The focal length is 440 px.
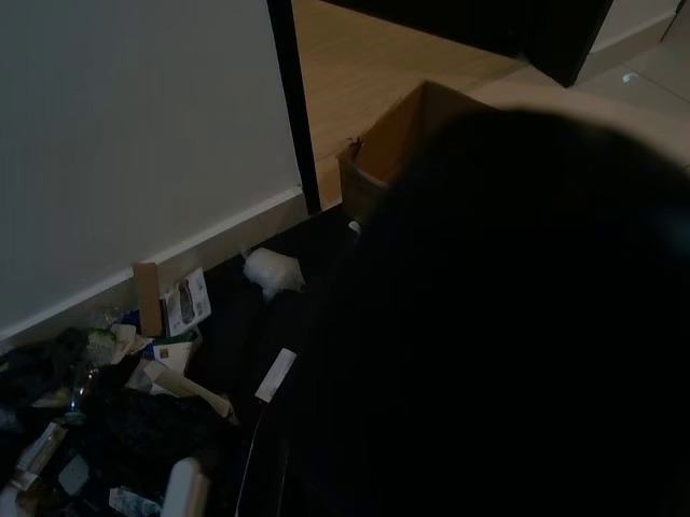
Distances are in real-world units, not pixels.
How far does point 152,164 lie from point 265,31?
0.247m

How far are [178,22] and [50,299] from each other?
1.612 feet

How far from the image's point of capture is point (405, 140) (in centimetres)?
98.3

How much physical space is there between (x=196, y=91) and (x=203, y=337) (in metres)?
0.417

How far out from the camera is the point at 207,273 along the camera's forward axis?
2.799 feet

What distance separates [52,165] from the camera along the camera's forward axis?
0.549 metres

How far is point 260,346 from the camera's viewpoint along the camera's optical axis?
754 millimetres

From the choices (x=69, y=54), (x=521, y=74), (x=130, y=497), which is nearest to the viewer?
(x=69, y=54)

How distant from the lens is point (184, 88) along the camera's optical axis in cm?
57.2

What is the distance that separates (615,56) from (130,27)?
1383 mm

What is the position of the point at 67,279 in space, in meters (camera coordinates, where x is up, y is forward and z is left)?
(-0.045, 0.696, 0.438)

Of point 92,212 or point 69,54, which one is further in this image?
point 92,212

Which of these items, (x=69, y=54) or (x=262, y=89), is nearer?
(x=69, y=54)

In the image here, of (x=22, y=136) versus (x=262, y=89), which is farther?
(x=262, y=89)

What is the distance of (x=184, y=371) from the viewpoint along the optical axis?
2.351ft

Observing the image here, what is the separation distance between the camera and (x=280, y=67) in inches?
24.87

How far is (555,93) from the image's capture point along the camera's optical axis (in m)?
1.264

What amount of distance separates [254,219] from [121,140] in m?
0.301

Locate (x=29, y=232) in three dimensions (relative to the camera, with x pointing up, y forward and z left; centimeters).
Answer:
(2.7, 60.0, 43.0)

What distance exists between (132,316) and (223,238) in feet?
0.714

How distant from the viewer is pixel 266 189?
0.810 metres

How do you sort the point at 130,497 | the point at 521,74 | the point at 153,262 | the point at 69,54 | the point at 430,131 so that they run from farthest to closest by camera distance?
the point at 521,74
the point at 430,131
the point at 153,262
the point at 130,497
the point at 69,54

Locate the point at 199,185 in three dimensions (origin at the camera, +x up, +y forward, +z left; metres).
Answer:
(0.109, 0.715, 0.230)
